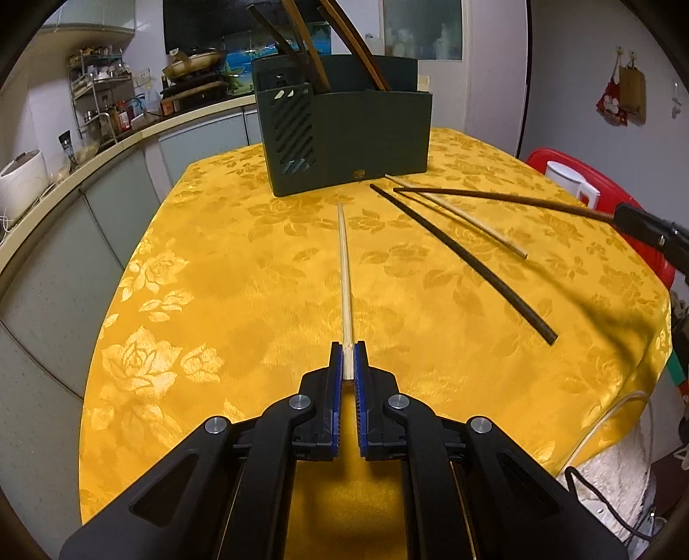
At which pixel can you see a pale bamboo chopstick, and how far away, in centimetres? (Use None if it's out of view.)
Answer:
[344, 267], 19.4 centimetres
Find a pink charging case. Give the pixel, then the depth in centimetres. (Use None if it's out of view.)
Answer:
None
